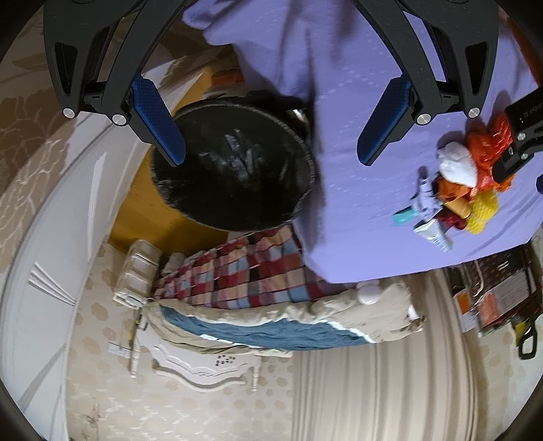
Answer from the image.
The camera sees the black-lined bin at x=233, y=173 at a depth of 0.452m.
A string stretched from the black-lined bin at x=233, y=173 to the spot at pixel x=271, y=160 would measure 0.095m.
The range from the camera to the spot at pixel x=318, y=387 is 1.751m.
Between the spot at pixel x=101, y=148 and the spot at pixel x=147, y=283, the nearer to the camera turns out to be the spot at pixel x=101, y=148.
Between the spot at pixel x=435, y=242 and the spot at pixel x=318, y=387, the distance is 2.363m.
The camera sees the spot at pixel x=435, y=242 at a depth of 0.260m.
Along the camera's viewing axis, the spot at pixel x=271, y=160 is 0.413m out.
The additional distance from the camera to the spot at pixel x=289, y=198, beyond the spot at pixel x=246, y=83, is 0.090m.
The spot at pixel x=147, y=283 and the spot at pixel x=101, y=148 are 1.602m apart.
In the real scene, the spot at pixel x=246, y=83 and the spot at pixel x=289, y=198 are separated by 0.217m, point to point.
